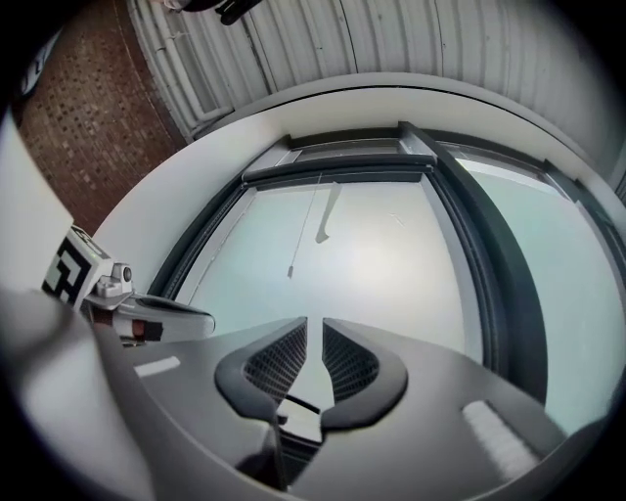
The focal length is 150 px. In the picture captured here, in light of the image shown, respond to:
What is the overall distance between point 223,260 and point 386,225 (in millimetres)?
536

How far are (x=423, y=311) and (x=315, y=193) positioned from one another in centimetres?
51.7

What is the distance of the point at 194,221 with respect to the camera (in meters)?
0.467

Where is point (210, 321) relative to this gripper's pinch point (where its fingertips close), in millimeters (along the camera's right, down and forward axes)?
(-109, 32, 26)

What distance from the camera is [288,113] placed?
904 mm

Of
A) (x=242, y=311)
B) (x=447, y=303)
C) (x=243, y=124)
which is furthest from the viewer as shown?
(x=243, y=124)

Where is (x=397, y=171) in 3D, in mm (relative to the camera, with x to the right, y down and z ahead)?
(298, -267, 469)

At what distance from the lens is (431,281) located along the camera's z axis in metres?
0.279

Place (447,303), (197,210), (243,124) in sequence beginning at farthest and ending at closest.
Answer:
(243,124)
(197,210)
(447,303)

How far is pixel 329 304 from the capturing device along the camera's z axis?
0.305 m

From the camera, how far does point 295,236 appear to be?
44.8cm

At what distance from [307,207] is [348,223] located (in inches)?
6.67

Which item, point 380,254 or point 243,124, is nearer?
point 380,254

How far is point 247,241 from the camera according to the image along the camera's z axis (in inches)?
19.26

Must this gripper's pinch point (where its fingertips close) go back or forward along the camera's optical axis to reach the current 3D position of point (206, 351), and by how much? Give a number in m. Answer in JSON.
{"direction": "back", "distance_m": 0.055}

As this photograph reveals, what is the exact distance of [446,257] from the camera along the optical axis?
30.0cm

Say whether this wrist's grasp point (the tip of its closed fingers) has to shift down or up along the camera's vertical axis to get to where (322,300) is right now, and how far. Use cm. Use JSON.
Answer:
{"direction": "down", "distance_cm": 7.0}

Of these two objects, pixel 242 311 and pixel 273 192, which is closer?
pixel 242 311

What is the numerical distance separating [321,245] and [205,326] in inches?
12.72

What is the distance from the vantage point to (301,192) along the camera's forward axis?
0.597 meters

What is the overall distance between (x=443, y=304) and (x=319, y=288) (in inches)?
10.96

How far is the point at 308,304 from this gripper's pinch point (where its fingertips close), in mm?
222

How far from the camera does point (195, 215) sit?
1.579 ft

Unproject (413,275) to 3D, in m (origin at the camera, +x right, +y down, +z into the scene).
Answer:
(0.222, 0.070, 0.299)

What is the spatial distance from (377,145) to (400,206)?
0.780 meters

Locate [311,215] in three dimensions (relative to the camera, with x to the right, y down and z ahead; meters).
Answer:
(-0.015, -0.097, 0.489)
